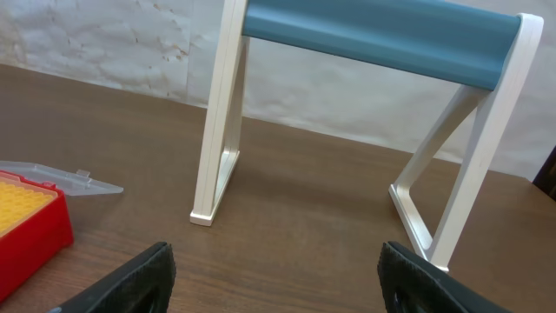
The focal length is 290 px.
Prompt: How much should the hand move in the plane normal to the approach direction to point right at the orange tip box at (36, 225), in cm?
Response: 20.0 cm to the left; 8.6 cm down

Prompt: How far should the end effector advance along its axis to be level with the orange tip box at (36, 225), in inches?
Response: 4.0 in

